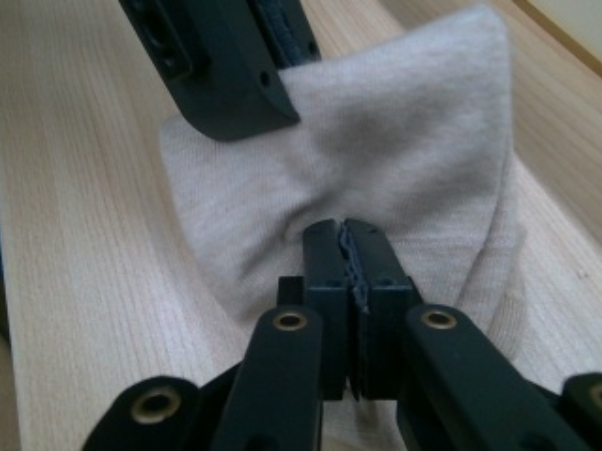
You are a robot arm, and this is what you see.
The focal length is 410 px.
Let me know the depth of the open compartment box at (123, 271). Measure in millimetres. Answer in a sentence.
I can't find the open compartment box in this picture.
